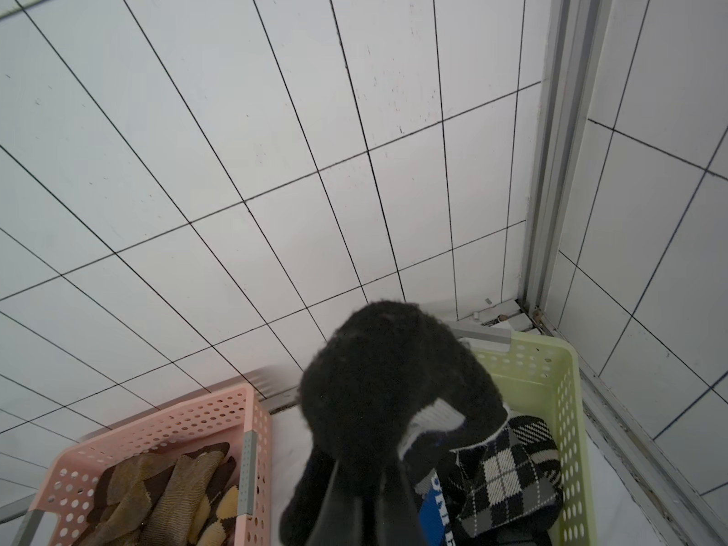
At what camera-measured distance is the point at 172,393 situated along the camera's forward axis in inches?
17.57

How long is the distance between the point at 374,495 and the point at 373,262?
322 millimetres

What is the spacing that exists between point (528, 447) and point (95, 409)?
565 mm

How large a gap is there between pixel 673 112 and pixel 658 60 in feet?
0.12

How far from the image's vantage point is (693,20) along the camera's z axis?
196 mm

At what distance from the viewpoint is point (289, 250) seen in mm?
347

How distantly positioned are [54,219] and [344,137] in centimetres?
26.7

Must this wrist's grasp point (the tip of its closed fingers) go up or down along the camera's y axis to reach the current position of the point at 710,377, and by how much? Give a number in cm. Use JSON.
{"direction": "down", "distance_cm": 3.4}

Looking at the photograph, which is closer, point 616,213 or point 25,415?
point 616,213

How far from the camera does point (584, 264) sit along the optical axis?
0.37m

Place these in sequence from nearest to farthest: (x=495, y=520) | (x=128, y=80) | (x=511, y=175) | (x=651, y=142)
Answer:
(x=128, y=80)
(x=651, y=142)
(x=495, y=520)
(x=511, y=175)

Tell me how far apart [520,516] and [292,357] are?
321 mm

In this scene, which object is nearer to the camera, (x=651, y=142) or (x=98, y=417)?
(x=651, y=142)

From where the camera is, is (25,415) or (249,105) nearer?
(249,105)

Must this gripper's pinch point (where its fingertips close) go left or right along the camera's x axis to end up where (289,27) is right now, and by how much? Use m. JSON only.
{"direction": "left", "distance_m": 0.057}

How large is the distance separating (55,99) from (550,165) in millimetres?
444

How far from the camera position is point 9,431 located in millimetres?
415

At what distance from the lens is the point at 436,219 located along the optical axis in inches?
14.54

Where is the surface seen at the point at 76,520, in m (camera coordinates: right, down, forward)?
(-0.392, 0.314, 0.418)

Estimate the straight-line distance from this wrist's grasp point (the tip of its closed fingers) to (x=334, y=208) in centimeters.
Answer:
26.3

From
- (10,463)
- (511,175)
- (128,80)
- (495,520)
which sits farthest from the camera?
(10,463)

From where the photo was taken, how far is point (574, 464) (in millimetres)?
279

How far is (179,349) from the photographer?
0.40 m

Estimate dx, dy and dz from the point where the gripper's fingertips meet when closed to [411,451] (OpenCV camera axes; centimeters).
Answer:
(1.4, 0.3, 0.2)

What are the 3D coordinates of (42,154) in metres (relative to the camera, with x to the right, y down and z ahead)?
(-0.254, -0.088, 0.243)

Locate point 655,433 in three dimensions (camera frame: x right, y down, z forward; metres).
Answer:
(0.332, 0.170, 0.343)

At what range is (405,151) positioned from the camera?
309 mm
